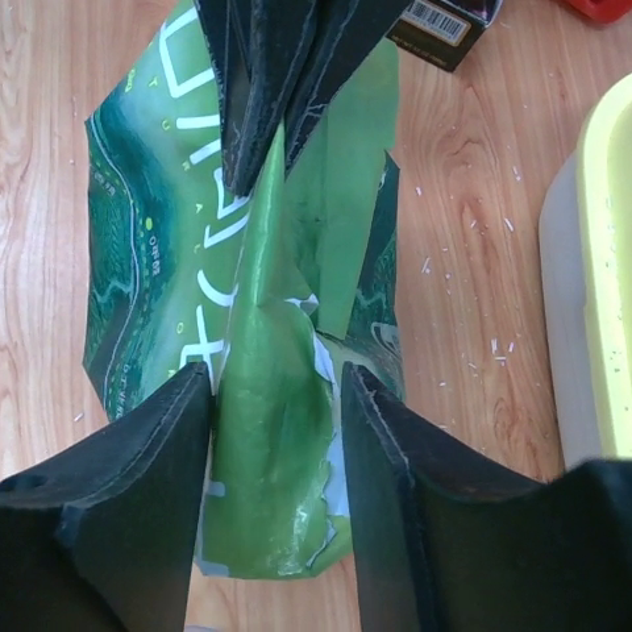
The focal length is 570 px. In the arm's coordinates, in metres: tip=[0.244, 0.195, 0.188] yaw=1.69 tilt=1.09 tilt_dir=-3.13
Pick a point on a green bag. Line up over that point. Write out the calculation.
Green bag: pixel (245, 283)
Spot straight below the gripper: (250, 381)
Offset right in the image ≈ -0.003 m
Offset up in the image ≈ 0.022 m
Image right, in the arm's axes = (cos(yaw), sin(yaw)) = (cos(1.69), sin(1.69)) = (-0.119, 0.993)
Image up, in the arm's axes = (-sin(yaw), cos(yaw)) = (-0.993, -0.119)
Move = offset right · image right + offset up · image up = -0.003 · (-0.119, 0.993) + 0.022 · (-0.993, -0.119) = (-0.021, -0.006) m
New position = tip + move = (0.244, 0.195) + (-0.021, -0.006) = (0.223, 0.189) m
Length of the move = √((-0.021)² + (-0.006)²) = 0.022 m
Lined up to begin with (within 0.02 m)? 0.022 ≥ 0.02, so no
